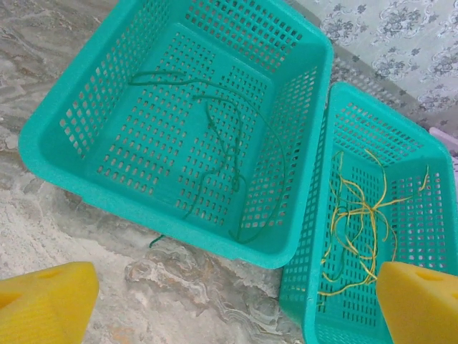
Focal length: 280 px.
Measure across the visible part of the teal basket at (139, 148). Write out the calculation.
True size ~ 26.2 cm
Opposite edges: (72, 63), (314, 151)
Size in pixels = sqrt((314 - 72)**2 + (151 - 63)**2) = 258 px
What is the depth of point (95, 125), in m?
0.310
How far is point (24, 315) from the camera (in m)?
0.064
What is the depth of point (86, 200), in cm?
22.3
